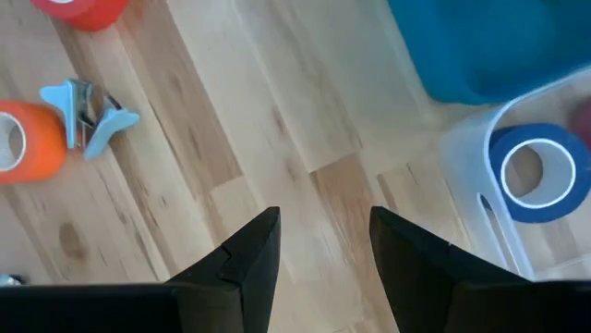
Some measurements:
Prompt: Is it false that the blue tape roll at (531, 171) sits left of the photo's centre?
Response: Yes.

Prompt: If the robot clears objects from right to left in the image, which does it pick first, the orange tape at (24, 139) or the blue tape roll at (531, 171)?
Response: The blue tape roll.

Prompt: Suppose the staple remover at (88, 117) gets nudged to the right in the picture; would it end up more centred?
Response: Yes.

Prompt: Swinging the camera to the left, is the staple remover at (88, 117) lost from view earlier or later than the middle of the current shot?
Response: Later.

